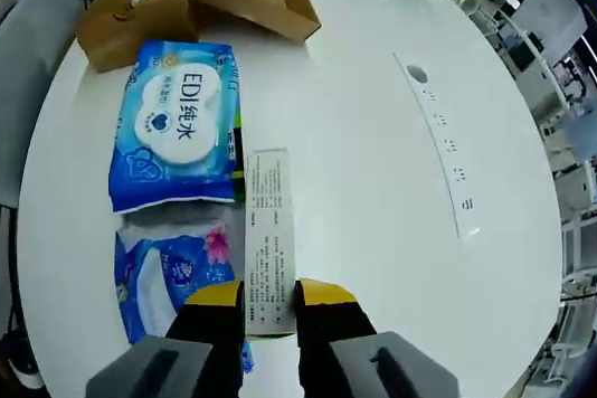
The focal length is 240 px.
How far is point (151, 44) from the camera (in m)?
0.20
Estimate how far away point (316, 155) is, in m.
0.23
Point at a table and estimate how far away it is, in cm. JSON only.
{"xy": [381, 160], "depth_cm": 23.5}
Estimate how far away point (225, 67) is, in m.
0.21
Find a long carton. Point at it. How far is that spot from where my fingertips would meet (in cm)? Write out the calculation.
Where the fingertips would meet: at (290, 274), depth ~ 12.8 cm
Long carton: at (269, 238), depth ~ 12.3 cm
Ahead = object depth - fingertip depth = 12.3 - 12.8 = -0.5 cm
Right of the fingertips ~ -1.2 cm
Down from the fingertips ~ -2.3 cm
Distance = sqrt(ahead**2 + right**2 + down**2) = sqrt((-0.5)**2 + (-1.2)**2 + (-2.3)**2) = 2.6 cm
